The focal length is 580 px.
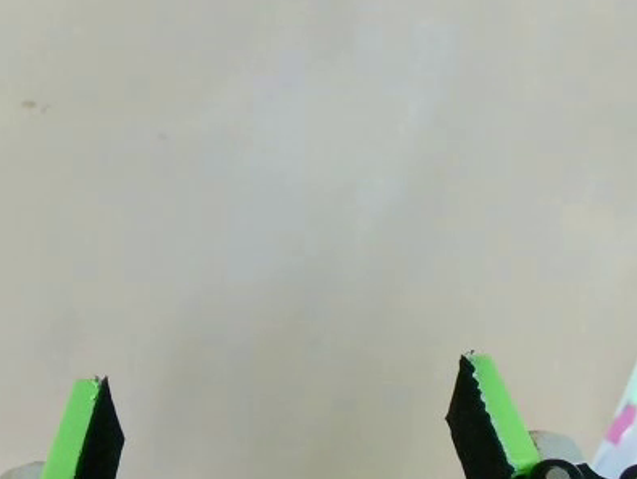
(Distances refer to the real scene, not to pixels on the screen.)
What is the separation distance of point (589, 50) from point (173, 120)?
0.272 m

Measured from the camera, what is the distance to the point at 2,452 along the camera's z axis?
1.114 ft

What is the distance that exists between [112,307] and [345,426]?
0.161m

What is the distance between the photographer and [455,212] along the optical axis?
1.131 ft

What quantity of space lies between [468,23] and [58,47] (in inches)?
10.24

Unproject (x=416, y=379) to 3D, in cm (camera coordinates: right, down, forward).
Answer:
(6.1, 8.5, 34.7)

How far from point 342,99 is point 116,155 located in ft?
0.461

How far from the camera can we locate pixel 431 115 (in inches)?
13.50

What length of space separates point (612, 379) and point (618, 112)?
0.175 meters

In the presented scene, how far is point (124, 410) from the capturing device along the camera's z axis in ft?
1.121

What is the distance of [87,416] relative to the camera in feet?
0.399

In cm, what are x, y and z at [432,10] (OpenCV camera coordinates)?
(7.4, -14.1, 34.1)

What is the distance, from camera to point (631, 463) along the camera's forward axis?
0.460 meters

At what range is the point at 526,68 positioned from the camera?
0.344m

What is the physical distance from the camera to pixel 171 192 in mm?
339

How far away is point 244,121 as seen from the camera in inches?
13.37

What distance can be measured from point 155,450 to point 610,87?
14.81 inches

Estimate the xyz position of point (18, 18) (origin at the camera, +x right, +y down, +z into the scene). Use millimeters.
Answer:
(-196, -148, 333)
